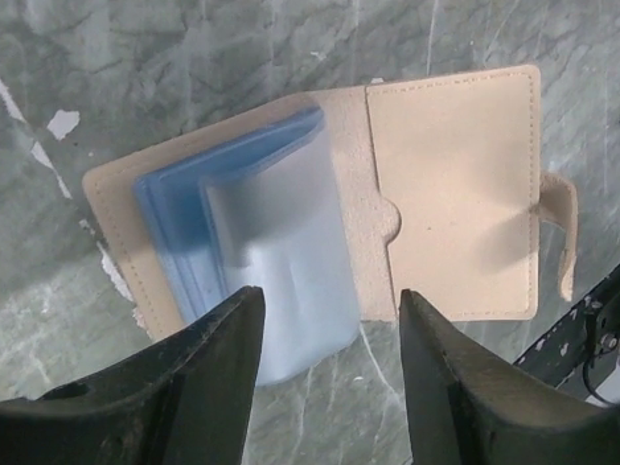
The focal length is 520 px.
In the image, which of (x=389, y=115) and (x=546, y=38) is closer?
(x=389, y=115)

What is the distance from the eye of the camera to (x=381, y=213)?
200 millimetres

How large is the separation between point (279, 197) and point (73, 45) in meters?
0.069

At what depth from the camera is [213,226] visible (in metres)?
0.165

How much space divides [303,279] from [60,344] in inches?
3.15

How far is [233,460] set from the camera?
11.9 cm

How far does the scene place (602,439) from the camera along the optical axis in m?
0.036

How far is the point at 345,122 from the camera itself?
0.187 metres

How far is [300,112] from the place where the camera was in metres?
0.182

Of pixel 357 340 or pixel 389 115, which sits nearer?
pixel 389 115

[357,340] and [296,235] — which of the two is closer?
[296,235]

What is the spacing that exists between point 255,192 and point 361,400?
0.152 metres

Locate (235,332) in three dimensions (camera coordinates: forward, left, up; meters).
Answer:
(0.124, 0.017, -0.024)

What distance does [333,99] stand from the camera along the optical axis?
0.185 metres

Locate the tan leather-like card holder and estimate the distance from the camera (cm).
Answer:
(452,189), 18.9 cm

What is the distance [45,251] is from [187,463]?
95 mm

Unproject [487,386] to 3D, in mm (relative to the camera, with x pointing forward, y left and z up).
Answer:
(77, -27, -24)

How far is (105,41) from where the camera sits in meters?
0.148
